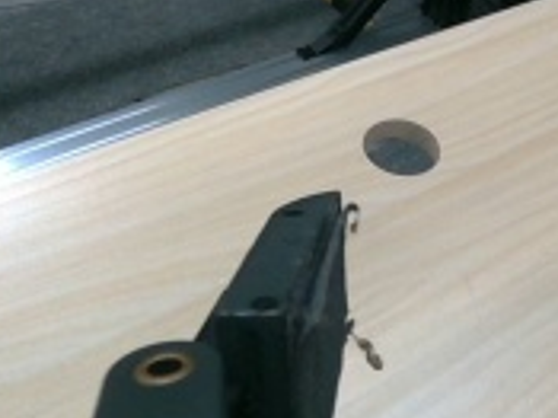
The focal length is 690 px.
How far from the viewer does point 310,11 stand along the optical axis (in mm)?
1542

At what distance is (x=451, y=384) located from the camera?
331mm

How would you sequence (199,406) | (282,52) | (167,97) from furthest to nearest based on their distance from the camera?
1. (282,52)
2. (167,97)
3. (199,406)

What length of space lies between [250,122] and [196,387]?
379 mm

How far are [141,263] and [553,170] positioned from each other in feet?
0.828

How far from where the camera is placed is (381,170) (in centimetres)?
42.1

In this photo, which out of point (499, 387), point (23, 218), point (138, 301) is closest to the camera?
point (499, 387)

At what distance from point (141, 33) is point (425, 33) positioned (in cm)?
58.7

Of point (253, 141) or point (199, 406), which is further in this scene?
point (253, 141)

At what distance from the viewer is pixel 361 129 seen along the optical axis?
442 mm

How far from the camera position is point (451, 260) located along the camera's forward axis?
0.378 metres

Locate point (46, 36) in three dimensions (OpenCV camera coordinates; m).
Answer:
(-0.431, -0.330, 1.435)

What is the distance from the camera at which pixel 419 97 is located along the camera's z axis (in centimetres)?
46.3

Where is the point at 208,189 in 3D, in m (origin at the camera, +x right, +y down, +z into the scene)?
(-0.037, -0.011, 0.407)

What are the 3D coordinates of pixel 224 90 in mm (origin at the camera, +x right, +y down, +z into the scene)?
(-96, -223, 1355)

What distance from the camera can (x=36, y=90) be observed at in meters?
1.345

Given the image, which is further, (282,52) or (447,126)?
(282,52)

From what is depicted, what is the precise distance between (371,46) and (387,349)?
120.3 cm

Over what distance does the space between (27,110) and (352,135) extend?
39.52 inches

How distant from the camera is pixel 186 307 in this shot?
35.9cm

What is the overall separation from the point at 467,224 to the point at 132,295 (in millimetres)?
184

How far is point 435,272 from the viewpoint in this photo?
0.373 meters

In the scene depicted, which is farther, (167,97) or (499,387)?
(167,97)
